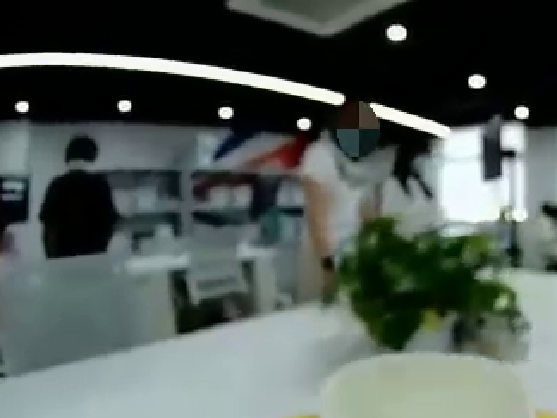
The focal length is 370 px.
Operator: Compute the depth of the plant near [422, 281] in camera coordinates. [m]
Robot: Close to 0.60 m.
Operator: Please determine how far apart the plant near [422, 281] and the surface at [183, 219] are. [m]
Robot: 4.87 m
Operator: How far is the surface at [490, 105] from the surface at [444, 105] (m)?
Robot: About 0.73 m, straight-line.
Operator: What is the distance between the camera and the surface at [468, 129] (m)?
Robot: Depth: 5.29 m.
